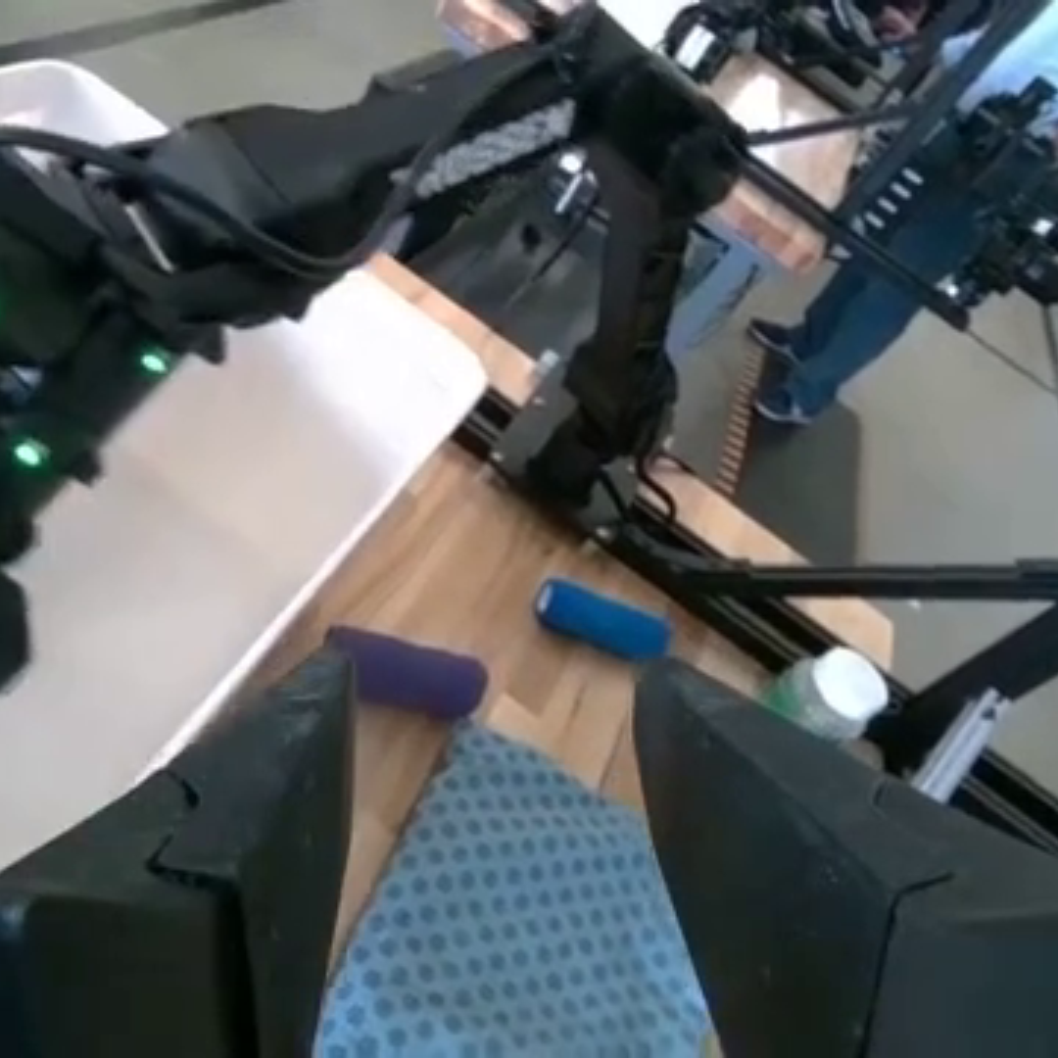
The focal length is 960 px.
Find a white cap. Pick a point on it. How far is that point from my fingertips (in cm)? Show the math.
Where the fingertips would meet: at (511, 704), depth ≈ 11.0 cm
White cap: at (850, 689), depth ≈ 65.5 cm
Forward = object depth − fingertip depth = 65.5 − 11.0 = 54.5 cm
Right of the fingertips ≈ 28.5 cm
Down from the fingertips ≈ 8.6 cm
Distance = √(forward² + right² + down²) = √(54.5² + 28.5² + 8.6²) = 62.1 cm
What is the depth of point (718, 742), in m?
0.084
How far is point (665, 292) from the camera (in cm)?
60.5
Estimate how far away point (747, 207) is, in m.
1.647
